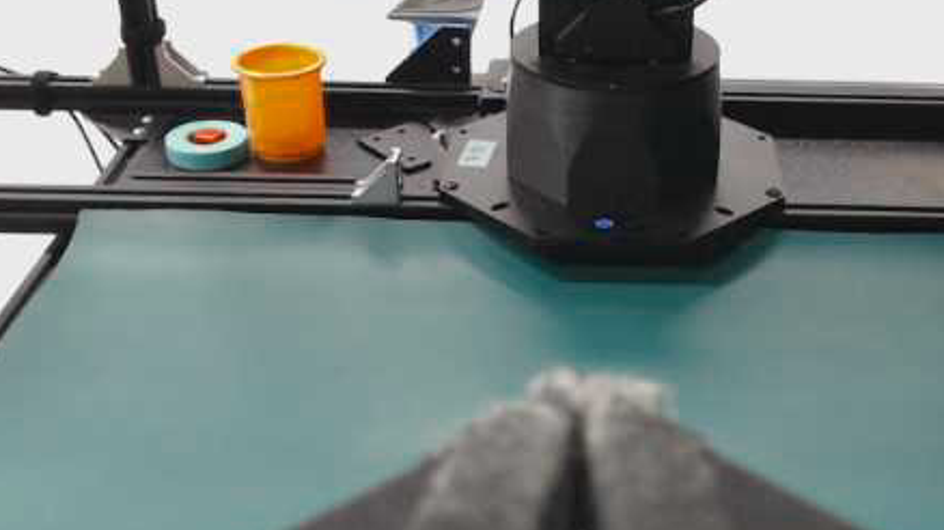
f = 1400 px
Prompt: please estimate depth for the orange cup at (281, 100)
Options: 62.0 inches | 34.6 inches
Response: 34.6 inches

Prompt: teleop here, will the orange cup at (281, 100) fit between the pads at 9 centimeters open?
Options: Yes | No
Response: Yes

